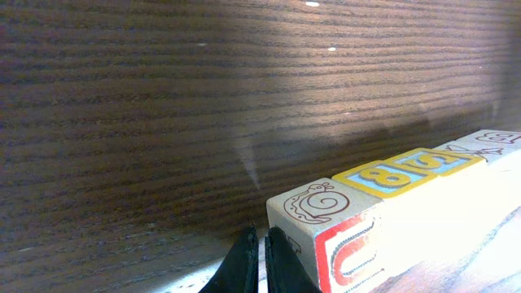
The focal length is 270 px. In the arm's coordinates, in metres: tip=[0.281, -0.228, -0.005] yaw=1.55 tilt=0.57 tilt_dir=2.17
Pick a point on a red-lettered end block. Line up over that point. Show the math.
Red-lettered end block: pixel (326, 232)
Spot straight below the gripper: (254, 236)
Error right in the picture ≈ 0.009 m
Error up in the picture ≈ 0.012 m
Picture right, in the arm's axes = (cos(yaw), sin(yaw)) = (cos(1.55), sin(1.55)) = (0.021, 1.000)
Picture up, in the arm's axes = (-sin(yaw), cos(yaw)) = (-1.000, 0.021)
Move = error right × picture right + error up × picture up = 0.009 × (0.021, 1.000) + 0.012 × (-1.000, 0.021) = (-0.012, 0.009) m
Goal = tip + move = (0.281, -0.228) + (-0.012, 0.009) = (0.269, -0.219) m
Length of the move = √((-0.012)² + 0.009²) = 0.015 m
Lined up to begin with (within 0.02 m)? 0.015 < 0.02, so yes
